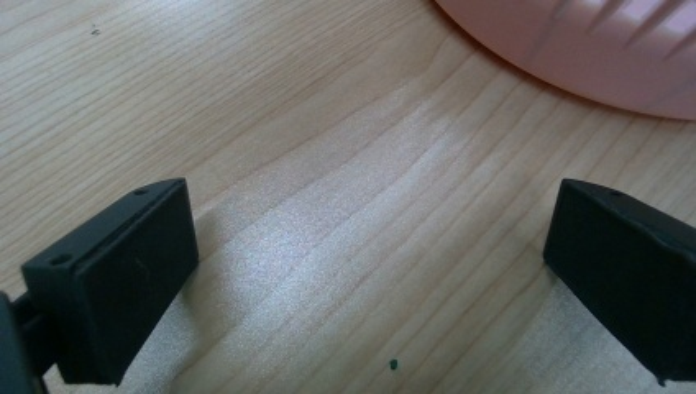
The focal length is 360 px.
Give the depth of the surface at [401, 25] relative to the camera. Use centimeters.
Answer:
Roughly 13.0 cm from the viewpoint.
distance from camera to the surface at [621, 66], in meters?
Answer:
I'd say 0.099 m.
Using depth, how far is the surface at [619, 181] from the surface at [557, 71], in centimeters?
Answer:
It's about 3.9 cm.
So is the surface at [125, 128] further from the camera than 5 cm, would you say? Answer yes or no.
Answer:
Yes.
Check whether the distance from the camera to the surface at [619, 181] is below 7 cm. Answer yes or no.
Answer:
No.
